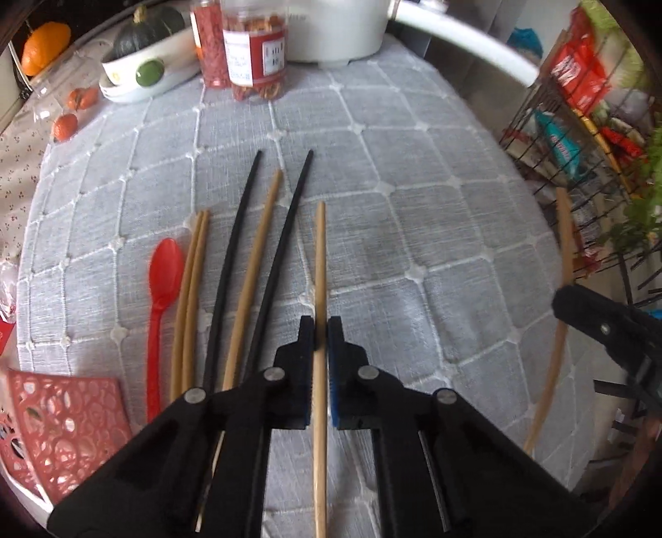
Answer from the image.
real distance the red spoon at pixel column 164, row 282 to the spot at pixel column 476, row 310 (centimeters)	22
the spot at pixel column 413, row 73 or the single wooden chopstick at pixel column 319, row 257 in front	single wooden chopstick at pixel column 319, row 257
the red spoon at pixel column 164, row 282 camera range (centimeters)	14
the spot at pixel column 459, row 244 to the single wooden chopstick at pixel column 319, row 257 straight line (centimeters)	11
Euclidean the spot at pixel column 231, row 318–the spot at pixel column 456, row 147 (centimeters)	25
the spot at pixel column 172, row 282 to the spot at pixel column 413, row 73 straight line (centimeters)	36
